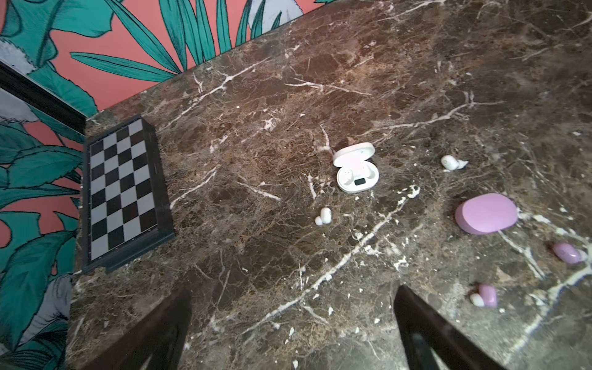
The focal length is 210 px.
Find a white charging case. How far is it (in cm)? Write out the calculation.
Location: (358, 175)
Edges: (352, 145), (361, 191)
Span in the image = √((361 - 352)² + (191 - 145)²) = 47 px
Real span ≈ 6.4 cm
Depth = focal length · real span / span in the image = 210 · 6.4 / 47 = 28.6 cm
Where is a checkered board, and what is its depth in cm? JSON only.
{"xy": [126, 204], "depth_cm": 33.8}
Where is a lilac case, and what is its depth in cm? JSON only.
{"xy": [488, 213], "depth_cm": 24.9}
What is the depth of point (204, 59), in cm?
53.2
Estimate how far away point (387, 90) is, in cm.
37.4
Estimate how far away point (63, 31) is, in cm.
39.6
